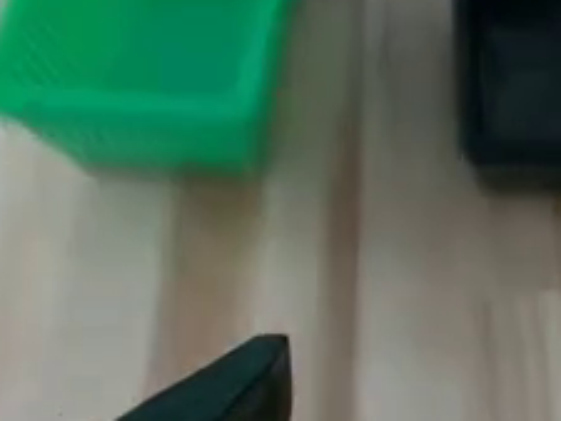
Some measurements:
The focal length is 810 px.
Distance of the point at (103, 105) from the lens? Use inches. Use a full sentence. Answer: The point at (103, 105) lies at roughly 12.9 in from the camera.
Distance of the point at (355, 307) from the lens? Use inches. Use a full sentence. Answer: The point at (355, 307) lies at roughly 13.7 in from the camera.
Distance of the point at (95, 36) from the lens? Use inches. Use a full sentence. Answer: The point at (95, 36) lies at roughly 16.4 in from the camera.
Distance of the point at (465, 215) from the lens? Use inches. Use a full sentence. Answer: The point at (465, 215) lies at roughly 14.1 in from the camera.
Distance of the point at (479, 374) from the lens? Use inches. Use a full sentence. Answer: The point at (479, 374) lies at roughly 12.8 in from the camera.
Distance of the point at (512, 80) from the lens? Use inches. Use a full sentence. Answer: The point at (512, 80) lies at roughly 15.2 in from the camera.
